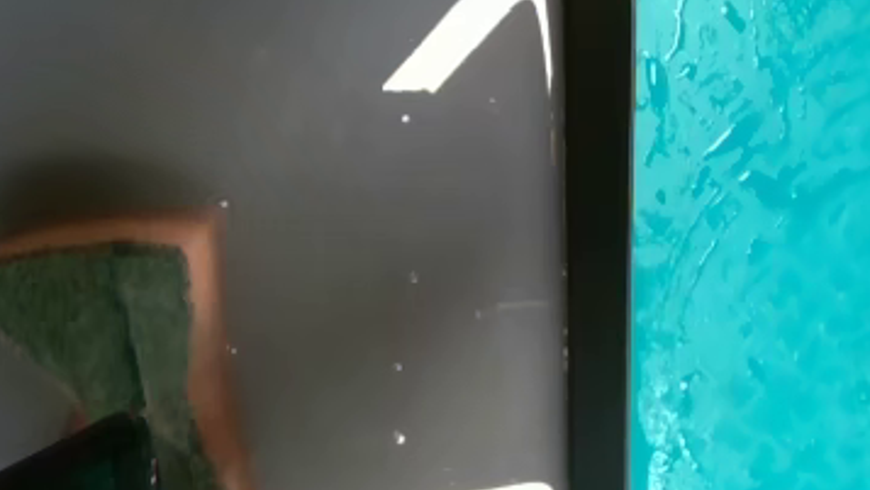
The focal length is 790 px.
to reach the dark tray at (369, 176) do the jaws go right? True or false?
false
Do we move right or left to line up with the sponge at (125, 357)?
left
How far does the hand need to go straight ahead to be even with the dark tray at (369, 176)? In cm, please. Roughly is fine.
~12 centimeters
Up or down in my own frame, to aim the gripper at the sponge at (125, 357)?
down
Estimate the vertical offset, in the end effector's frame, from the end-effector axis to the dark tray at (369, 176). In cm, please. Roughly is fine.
down: 2 centimeters
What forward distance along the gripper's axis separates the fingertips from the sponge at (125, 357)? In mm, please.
~75 millimeters
